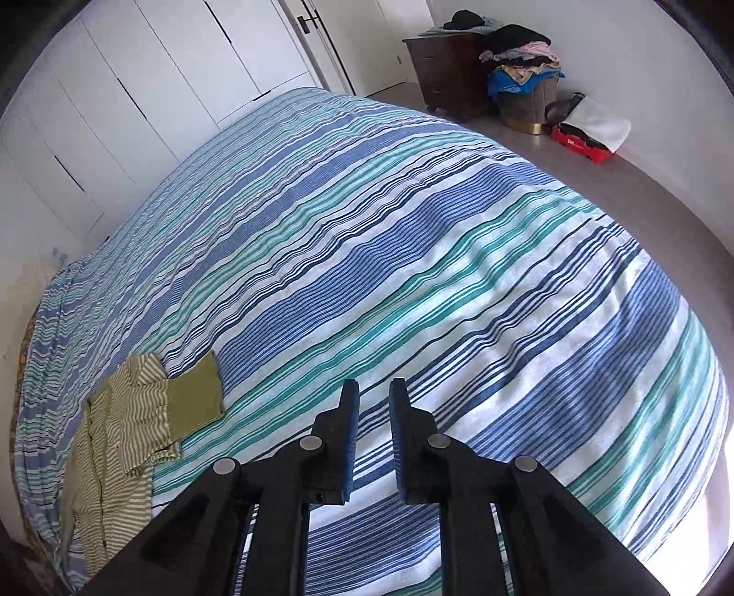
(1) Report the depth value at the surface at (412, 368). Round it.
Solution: 20 cm
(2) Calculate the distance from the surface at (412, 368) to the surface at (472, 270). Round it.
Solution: 10 cm
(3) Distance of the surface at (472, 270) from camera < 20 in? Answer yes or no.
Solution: yes
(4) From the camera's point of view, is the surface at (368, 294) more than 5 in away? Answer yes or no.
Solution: yes
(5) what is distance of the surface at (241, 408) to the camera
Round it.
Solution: 24 cm
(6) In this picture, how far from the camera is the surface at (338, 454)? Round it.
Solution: 7 cm
